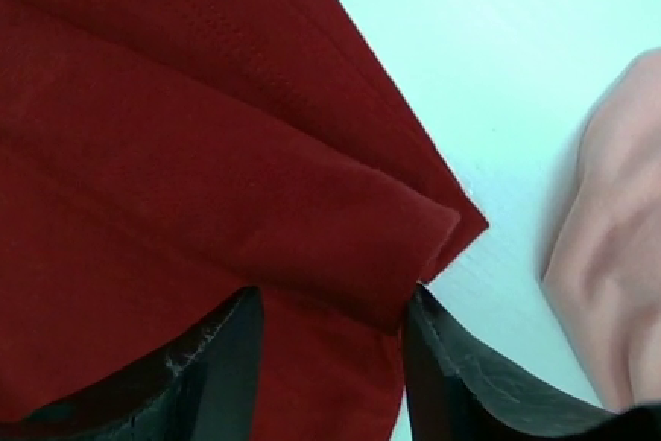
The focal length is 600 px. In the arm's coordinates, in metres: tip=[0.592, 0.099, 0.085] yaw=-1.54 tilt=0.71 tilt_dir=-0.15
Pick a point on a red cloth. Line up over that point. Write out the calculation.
Red cloth: at (131, 116)
Going straight down, the gripper lands at: (318, 262)
Error right in the picture ≈ -0.053 m
Error up in the picture ≈ 0.045 m
Picture right, in the arm's axes = (cos(yaw), sin(yaw)) = (cos(-1.54), sin(-1.54)) = (0.031, -1.000)
Picture up, in the arm's axes = (-sin(yaw), cos(yaw)) = (1.000, 0.031)
Move = error right * picture right + error up * picture up = -0.053 * (0.031, -1.000) + 0.045 * (1.000, 0.031) = (0.043, 0.054) m
Target = tip + move = (0.592, 0.099) + (0.043, 0.054) = (0.635, 0.153) m
Distance to move = sqrt(0.043^2 + 0.054^2) = 0.069 m
Lined up to begin with (within 0.02 m)? 0.069 >= 0.02, so no
